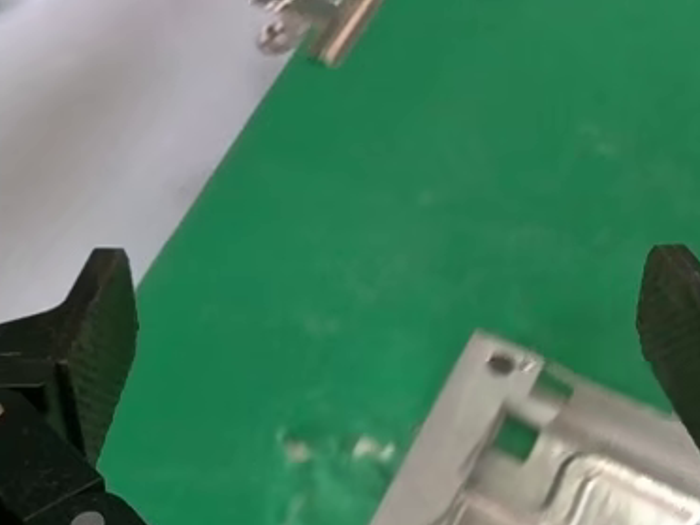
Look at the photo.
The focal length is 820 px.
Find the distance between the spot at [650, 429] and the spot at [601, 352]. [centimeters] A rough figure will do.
3 cm
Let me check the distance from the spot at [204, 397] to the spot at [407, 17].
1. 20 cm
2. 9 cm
1. 20 cm
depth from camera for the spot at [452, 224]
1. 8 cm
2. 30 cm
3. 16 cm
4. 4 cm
2. 30 cm
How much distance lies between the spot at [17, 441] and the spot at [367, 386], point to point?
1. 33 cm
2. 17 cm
2. 17 cm
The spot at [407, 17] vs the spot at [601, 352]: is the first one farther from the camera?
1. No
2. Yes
2. Yes
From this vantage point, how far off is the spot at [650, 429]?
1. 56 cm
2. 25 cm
2. 25 cm
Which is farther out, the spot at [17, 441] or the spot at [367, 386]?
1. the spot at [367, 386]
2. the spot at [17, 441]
1. the spot at [367, 386]
